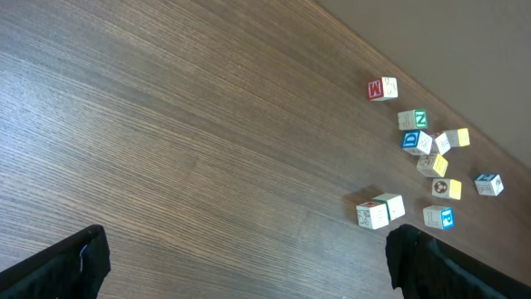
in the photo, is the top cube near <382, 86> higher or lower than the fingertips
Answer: Higher
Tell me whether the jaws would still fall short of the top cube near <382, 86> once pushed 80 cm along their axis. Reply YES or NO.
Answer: NO
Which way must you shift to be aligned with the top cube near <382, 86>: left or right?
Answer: Right
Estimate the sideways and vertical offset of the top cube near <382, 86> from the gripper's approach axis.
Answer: Right 19.2 cm; down 5.4 cm
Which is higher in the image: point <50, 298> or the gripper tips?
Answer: The gripper tips
